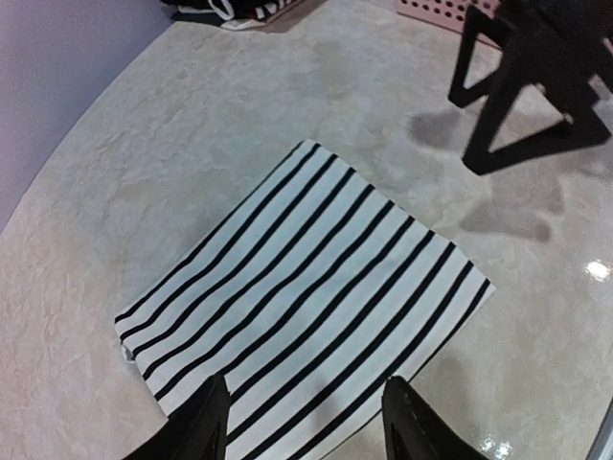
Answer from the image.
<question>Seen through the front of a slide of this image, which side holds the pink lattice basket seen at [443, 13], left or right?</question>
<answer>Right.</answer>
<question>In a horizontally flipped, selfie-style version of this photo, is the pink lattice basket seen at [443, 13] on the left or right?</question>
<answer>Left.</answer>
